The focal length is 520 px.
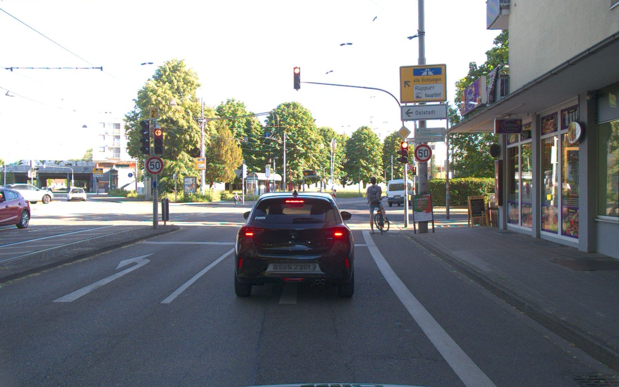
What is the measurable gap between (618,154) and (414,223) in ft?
40.8

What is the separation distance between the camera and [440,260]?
11.1 m

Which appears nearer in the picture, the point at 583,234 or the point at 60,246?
the point at 583,234

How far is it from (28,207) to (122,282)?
13428 mm

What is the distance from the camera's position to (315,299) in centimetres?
705

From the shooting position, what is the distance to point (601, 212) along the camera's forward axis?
1062cm

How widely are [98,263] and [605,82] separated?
10.4m

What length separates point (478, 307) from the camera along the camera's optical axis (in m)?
6.82

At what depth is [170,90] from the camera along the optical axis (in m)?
58.0

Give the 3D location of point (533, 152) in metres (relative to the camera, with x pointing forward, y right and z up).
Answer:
(13.98, 5.87, 0.97)

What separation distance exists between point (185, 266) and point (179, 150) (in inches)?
2070

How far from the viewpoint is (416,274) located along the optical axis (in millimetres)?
9261

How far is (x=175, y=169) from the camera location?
58927 millimetres

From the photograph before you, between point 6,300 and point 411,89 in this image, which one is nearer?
point 6,300

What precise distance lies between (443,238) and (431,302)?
7.79m

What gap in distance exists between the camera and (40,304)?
6.72 m

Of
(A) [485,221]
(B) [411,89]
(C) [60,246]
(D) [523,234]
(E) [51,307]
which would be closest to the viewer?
(E) [51,307]

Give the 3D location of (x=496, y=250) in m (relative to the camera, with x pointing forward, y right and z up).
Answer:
(11.45, 4.01, -1.25)

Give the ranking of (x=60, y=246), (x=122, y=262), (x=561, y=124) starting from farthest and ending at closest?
(x=60, y=246)
(x=561, y=124)
(x=122, y=262)

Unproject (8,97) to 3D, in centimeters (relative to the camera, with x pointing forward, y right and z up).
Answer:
(3364, -1980, 574)

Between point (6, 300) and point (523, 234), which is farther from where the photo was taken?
point (523, 234)

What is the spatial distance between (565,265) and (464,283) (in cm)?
198

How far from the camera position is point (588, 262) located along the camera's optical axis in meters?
9.23
